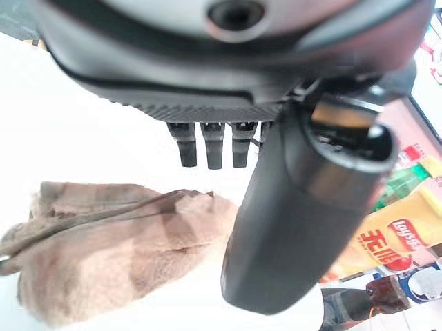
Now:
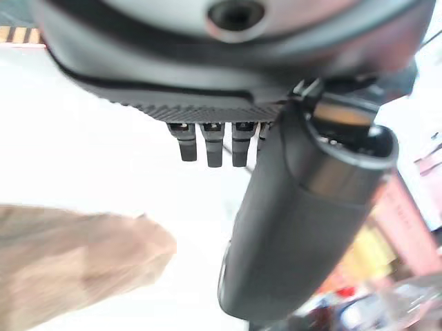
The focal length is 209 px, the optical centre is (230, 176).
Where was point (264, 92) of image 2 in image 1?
on the gripper
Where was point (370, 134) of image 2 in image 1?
on the gripper
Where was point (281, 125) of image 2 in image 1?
on the gripper
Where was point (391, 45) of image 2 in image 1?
on the gripper
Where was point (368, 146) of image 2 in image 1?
on the gripper
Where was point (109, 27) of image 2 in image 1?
on the gripper
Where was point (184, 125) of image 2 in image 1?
on the gripper
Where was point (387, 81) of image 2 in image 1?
on the gripper
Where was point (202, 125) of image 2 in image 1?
on the gripper
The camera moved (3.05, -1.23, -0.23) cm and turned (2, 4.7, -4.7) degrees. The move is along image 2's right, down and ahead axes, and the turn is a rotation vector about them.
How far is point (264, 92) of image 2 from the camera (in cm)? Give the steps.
Match in image 1: it moves with the camera, so can't triangulate
Depth by eye ≈ 5.8 cm
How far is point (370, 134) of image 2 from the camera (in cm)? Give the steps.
Match in image 1: it moves with the camera, so can't triangulate
Depth by eye ≈ 6.2 cm
